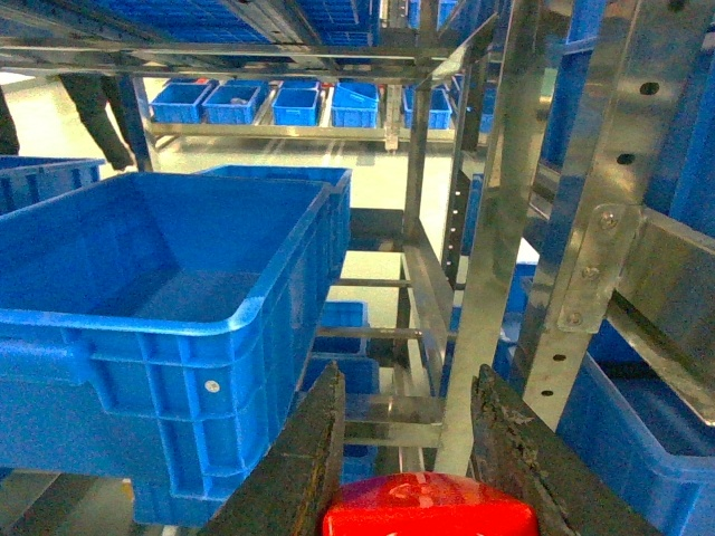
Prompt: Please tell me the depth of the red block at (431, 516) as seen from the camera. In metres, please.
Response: 0.067 meters

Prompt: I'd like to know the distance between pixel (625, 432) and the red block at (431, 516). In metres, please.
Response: 0.503 meters

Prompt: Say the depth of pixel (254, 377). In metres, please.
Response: 0.334 meters

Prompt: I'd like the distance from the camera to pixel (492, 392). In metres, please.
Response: 0.087 meters

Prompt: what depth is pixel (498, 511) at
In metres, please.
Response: 0.071 meters

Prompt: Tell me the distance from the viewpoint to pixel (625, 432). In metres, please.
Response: 0.473 meters

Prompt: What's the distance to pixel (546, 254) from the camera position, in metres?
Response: 0.410 meters

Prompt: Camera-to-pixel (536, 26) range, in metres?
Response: 0.269 meters

